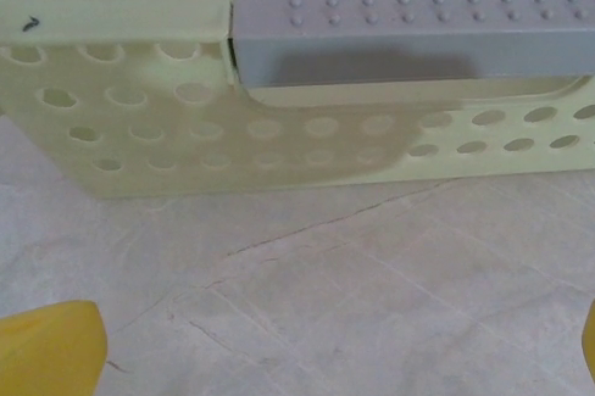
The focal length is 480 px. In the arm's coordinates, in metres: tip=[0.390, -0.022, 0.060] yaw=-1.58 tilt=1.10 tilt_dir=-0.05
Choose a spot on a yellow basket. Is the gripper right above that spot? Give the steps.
Yellow basket: pixel (120, 82)
Going straight down, the gripper lands at: (330, 372)
Error right in the picture ≈ -0.046 m
Error up in the picture ≈ 0.040 m
Picture right, in the arm's axes = (cos(yaw), sin(yaw)) = (cos(-1.58), sin(-1.58)) = (-0.009, -1.000)
Picture up, in the arm's axes = (-sin(yaw), cos(yaw)) = (1.000, -0.009)
Move = error right × picture right + error up × picture up = -0.046 × (-0.009, -1.000) + 0.040 × (1.000, -0.009) = (0.040, 0.046) m
Target = tip + move = (0.390, -0.022) + (0.040, 0.046) = (0.430, 0.024) m
Length of the move = √(0.040² + 0.046²) = 0.061 m
Lined up (within 0.02 m)? 0.061 ≥ 0.02, so no
